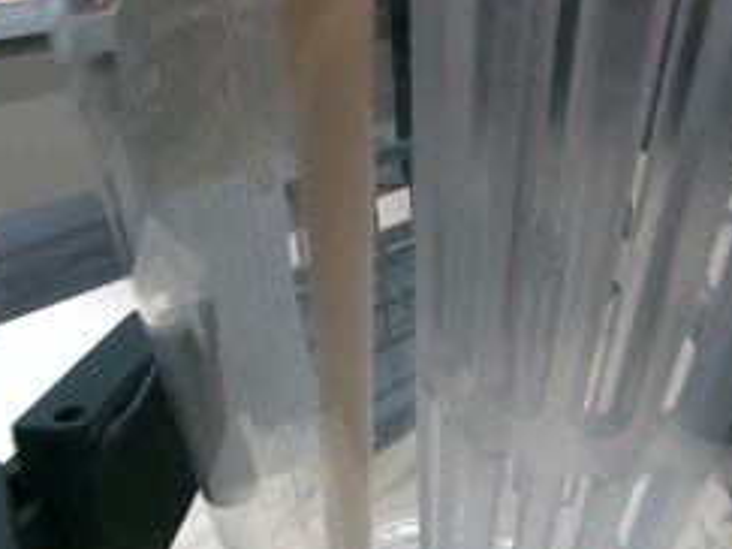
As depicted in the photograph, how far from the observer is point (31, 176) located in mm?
1505

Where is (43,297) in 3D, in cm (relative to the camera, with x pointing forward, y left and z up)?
(184.8, 88.4, -6.2)

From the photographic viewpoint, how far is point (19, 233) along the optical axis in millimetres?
2221

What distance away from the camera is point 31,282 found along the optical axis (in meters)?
1.922

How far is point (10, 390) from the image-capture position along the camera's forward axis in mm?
372

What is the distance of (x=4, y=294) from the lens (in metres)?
1.877

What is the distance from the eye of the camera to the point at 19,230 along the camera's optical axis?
225.4cm

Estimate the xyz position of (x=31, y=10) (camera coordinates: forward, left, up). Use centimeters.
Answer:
(136.7, 67.7, 53.6)

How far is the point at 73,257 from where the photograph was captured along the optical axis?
2040mm

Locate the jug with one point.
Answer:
(546, 294)

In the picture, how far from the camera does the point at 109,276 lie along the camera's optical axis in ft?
6.298

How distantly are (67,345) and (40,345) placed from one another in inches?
0.70
